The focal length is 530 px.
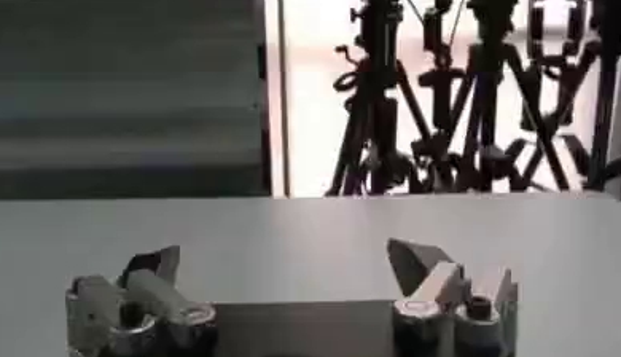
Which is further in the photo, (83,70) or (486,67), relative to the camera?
(83,70)

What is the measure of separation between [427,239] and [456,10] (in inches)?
34.92

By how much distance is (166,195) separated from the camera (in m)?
1.457

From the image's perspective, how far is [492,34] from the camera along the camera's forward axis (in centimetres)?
119.0

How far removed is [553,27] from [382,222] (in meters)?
1.158

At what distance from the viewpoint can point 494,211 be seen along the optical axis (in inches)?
22.86

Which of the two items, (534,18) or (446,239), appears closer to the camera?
(446,239)

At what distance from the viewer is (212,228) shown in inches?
21.47

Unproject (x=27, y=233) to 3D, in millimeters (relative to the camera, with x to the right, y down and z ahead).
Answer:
(-299, 58, 540)

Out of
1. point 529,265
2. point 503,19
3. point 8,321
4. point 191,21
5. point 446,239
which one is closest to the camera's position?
point 8,321

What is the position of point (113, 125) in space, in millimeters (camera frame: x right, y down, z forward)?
(-496, -134, 1291)

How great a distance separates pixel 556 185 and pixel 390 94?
501mm

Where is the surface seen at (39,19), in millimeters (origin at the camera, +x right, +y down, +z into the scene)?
(-737, -428, 1354)

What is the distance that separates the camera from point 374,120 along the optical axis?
43.44 inches

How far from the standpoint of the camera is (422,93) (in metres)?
1.398

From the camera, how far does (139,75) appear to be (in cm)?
139.8

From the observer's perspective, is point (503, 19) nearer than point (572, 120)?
Yes

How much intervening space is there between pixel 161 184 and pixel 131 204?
0.857 m

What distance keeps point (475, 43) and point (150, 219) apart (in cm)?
91.9

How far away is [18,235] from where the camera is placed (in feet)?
1.759

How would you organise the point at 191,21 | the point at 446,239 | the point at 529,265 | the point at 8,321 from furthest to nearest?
the point at 191,21 → the point at 446,239 → the point at 529,265 → the point at 8,321

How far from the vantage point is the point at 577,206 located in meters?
0.593

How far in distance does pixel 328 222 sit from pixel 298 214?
1.61 inches
